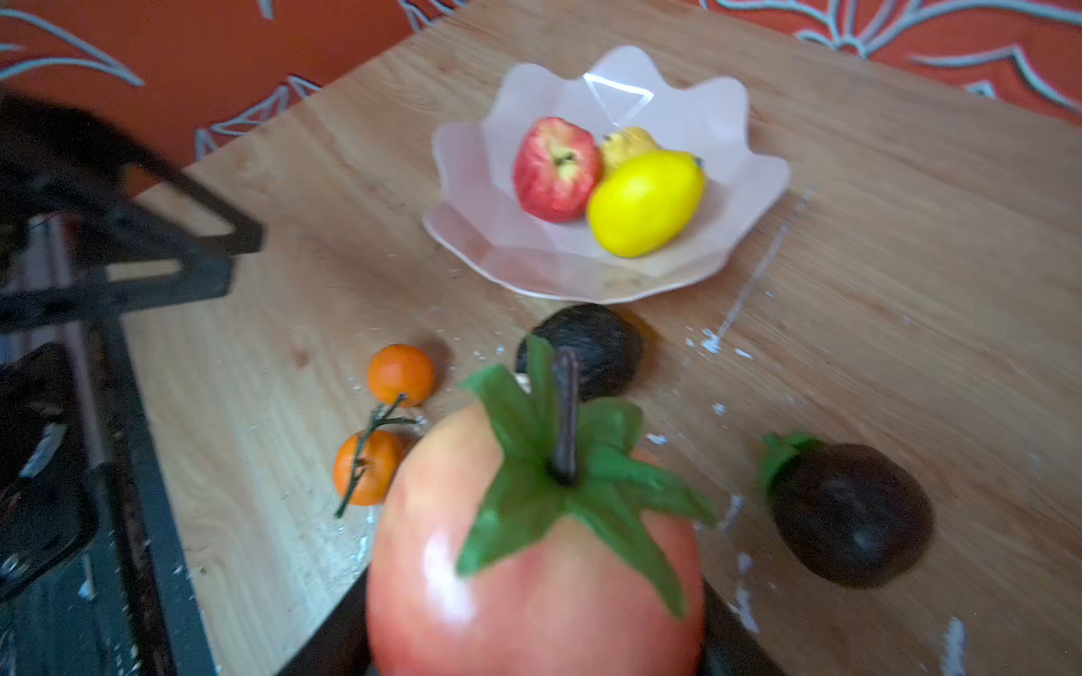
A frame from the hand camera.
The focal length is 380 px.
measured distance the red apple at 558,163 to the yellow lemon at 644,203 - 2.8 in
the yellow lemon at 644,203 depth estimate - 9.9 in
the red apple at 558,163 observed depth - 11.0 in
nearer the camera, the pale pink fruit bowl or the dark round fruit at 588,329 - The dark round fruit
grip width for the red apple at 558,163 - 2.5 in
